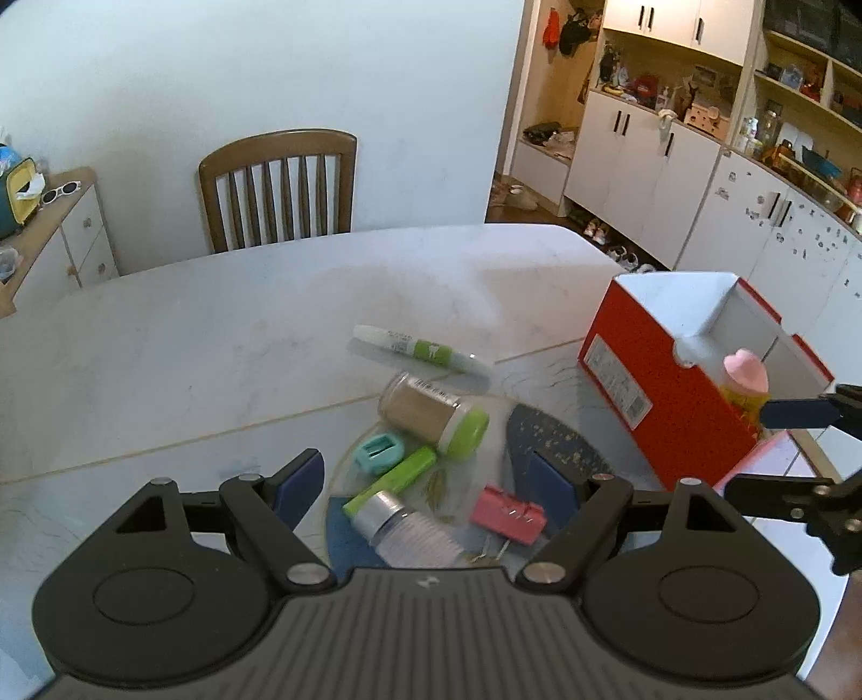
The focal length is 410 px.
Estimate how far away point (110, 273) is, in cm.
85.9
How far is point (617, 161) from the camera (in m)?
2.021
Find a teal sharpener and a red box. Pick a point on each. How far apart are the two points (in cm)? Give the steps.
Teal sharpener: pixel (377, 451), depth ≈ 30.4 cm
Red box: pixel (658, 388), depth ≈ 31.9 cm
Offset in the image plane ≈ 24.9 cm
Depth offset = 31.9 - 30.4 = 1.5 cm
Total distance = √(offset in the image plane² + depth offset²) = √(24.9² + 1.5²) = 24.9 cm
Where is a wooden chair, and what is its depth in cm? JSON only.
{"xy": [280, 189], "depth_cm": 105.0}
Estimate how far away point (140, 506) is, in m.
0.075
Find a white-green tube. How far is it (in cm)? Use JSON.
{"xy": [421, 349], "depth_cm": 39.0}
